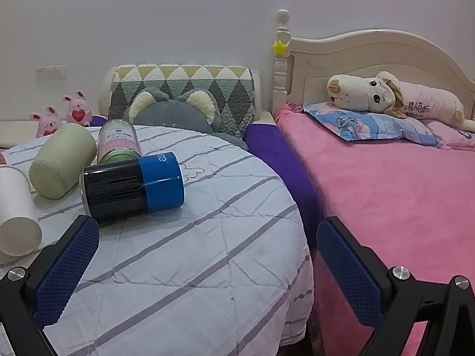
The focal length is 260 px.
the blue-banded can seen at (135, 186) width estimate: 0.06m
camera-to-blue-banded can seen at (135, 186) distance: 0.26m
